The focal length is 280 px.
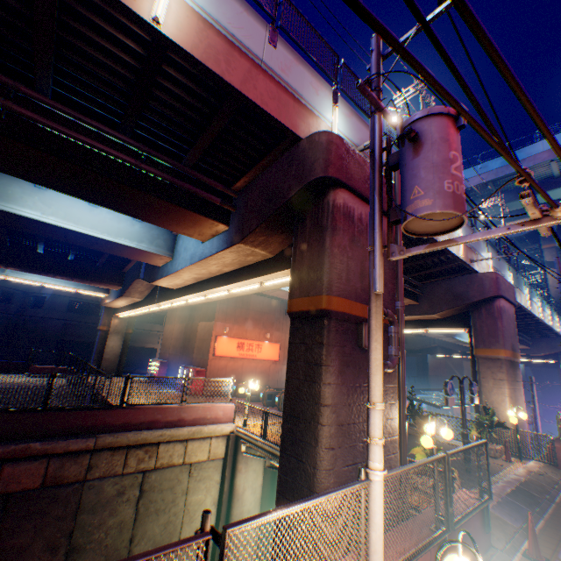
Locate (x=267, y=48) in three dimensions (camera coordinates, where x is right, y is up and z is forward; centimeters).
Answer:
(-32, 585, 708)

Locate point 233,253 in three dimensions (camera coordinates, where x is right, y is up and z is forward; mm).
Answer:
(-1644, 937, 9836)

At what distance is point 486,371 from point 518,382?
2.29m

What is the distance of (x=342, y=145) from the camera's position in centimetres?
719

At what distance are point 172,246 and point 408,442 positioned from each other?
49.6 ft

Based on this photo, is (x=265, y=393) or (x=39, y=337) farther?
(x=39, y=337)

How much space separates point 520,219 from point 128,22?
147 feet

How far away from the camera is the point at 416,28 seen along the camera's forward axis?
5039 mm

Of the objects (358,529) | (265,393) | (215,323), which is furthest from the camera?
(215,323)

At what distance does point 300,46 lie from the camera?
7742 mm

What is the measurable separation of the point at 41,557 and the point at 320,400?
1124 cm

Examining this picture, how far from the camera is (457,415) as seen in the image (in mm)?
49719

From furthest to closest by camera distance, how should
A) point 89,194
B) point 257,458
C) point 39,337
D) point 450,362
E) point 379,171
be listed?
point 450,362 → point 39,337 → point 257,458 → point 89,194 → point 379,171

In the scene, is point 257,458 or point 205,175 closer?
point 205,175

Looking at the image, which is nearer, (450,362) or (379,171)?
(379,171)

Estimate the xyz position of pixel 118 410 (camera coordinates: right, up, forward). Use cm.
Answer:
(-644, -518, 1117)

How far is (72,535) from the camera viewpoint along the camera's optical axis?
965 centimetres

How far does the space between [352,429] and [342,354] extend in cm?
162

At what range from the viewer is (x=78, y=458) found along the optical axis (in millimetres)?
10016

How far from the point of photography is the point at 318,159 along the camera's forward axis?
6887mm

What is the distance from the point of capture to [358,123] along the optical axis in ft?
31.3

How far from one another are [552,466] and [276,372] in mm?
18678

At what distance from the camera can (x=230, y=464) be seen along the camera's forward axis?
1331cm
